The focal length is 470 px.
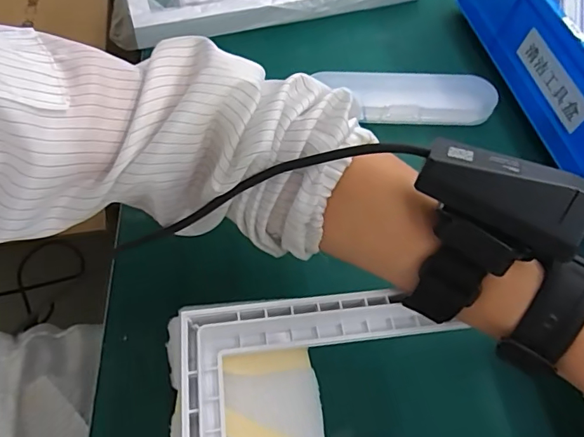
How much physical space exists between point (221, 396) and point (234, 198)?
0.11m

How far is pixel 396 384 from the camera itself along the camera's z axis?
12.67 inches

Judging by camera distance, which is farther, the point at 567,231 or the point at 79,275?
the point at 79,275

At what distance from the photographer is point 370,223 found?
0.25 meters

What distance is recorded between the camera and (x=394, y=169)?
0.24 meters

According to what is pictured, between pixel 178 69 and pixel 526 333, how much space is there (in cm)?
21.5

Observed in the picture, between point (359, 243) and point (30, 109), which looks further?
point (359, 243)

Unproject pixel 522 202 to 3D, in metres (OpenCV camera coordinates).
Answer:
(0.095, -0.008, 0.200)

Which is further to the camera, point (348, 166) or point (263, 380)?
point (263, 380)

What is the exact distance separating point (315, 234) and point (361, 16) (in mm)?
345

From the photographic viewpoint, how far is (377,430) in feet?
1.02

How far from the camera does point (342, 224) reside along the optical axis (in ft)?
0.82

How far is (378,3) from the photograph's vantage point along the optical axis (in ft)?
1.65

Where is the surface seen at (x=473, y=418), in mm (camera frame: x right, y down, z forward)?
(111, 120, 315)

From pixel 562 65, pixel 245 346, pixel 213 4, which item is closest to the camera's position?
pixel 245 346

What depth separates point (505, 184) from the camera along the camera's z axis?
201mm

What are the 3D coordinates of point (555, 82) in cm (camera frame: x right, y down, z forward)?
(22.1, -11.5, 39.4)

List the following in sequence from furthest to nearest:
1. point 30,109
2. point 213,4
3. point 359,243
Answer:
point 213,4 → point 359,243 → point 30,109

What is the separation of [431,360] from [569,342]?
0.12 meters

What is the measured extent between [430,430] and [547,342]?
0.381 ft

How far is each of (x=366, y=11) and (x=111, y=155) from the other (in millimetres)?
380

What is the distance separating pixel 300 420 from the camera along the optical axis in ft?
0.91

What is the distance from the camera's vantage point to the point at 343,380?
320 mm
